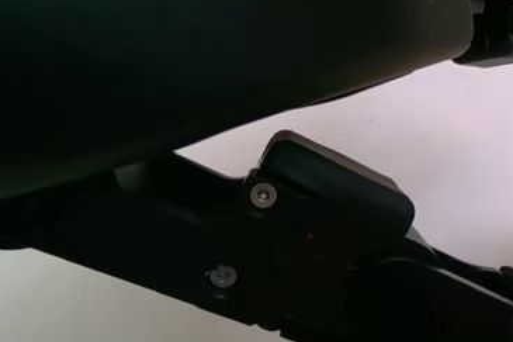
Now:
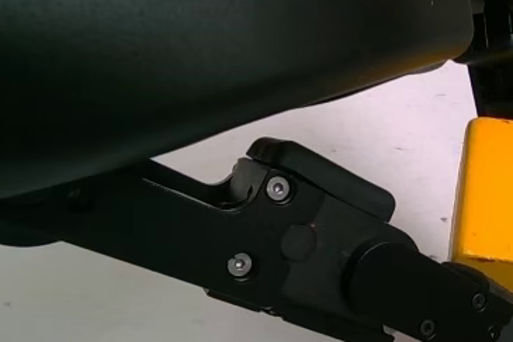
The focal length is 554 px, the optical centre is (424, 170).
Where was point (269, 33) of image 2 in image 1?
on the gripper
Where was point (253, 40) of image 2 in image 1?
on the gripper
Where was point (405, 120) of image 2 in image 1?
out of view
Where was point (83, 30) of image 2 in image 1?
on the gripper
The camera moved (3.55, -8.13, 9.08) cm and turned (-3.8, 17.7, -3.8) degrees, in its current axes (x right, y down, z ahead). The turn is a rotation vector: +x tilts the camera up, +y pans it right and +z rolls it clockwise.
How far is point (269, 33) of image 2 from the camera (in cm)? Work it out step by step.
In image 1: it moves with the camera, so can't triangulate
Depth by eye: about 5.7 cm
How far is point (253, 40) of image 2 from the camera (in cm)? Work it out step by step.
In image 1: it moves with the camera, so can't triangulate
Depth by eye: about 5.6 cm
